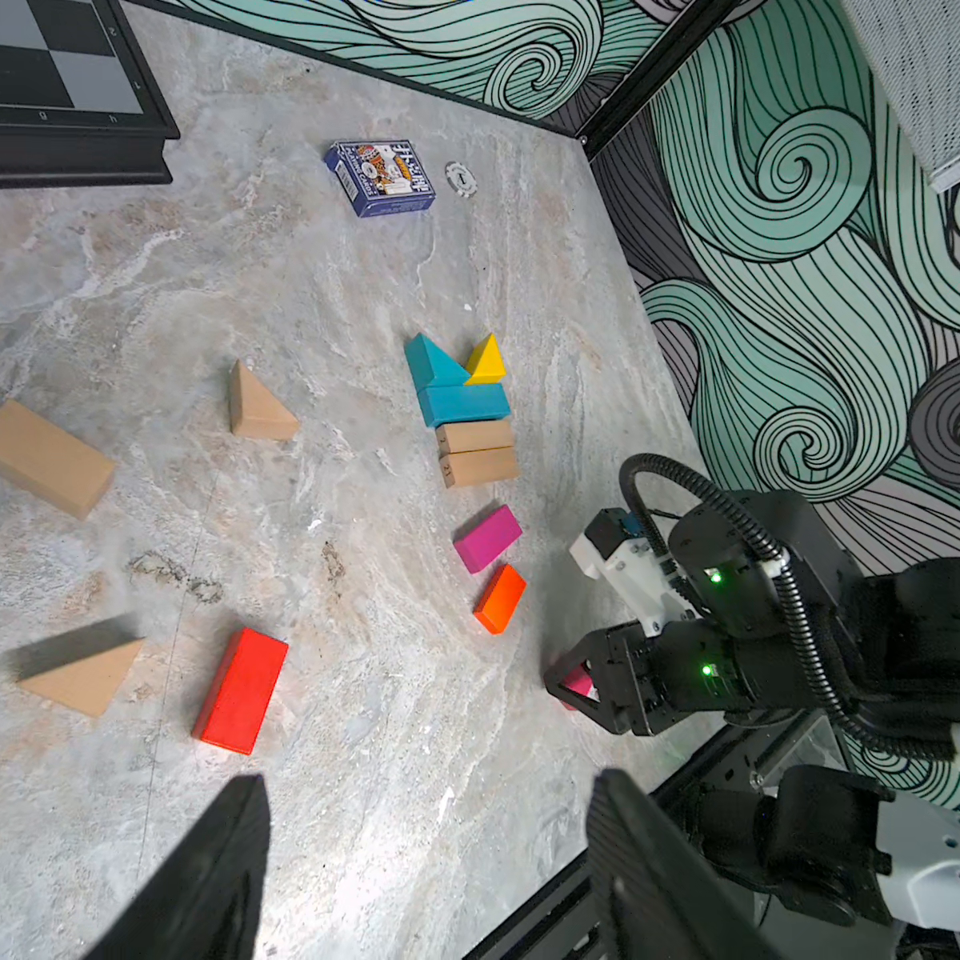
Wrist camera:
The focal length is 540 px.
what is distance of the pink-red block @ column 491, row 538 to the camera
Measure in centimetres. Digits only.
44
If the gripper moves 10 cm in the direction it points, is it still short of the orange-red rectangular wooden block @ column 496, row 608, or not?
yes
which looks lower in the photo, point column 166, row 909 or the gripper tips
point column 166, row 909
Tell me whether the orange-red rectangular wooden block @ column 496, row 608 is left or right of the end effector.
right
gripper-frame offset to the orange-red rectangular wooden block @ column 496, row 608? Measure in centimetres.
6 right / 18 down / 28 forward
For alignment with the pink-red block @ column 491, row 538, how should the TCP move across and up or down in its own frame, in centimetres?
5 right / 14 down
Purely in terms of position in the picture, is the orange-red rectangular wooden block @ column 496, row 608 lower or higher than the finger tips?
higher
